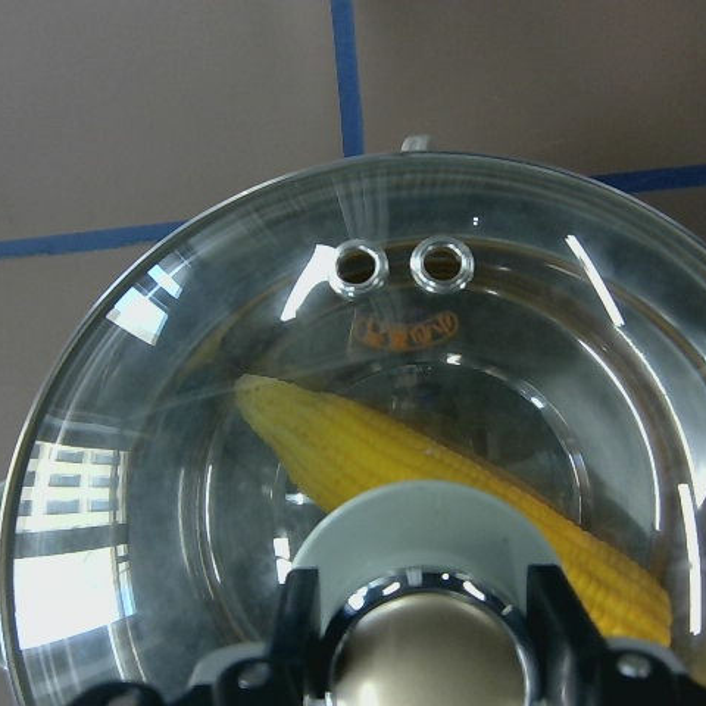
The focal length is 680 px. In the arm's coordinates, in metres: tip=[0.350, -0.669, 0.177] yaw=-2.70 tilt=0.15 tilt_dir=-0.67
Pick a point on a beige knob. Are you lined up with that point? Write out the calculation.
Beige knob: at (427, 664)
Where the gripper would land: (422, 603)
Error right in the image ~ 0.000 m
Error up in the image ~ -0.001 m
Image right, in the arm's axes = (cos(yaw), sin(yaw)) = (cos(-2.70), sin(-2.70)) = (-0.904, -0.427)
Image up, in the arm's axes = (-sin(yaw), cos(yaw)) = (0.427, -0.904)
Move = error right * image right + error up * image up = 0.000 * (-0.904, -0.427) + (-0.001) * (0.427, -0.904) = (0.000, 0.001) m
Goal = tip + move = (0.350, -0.669) + (0.000, 0.001) = (0.350, -0.668) m
Distance to move = sqrt(0.000**2 + 0.001**2) = 0.001 m
Lined up (within 0.02 m)? 0.001 < 0.02, so yes
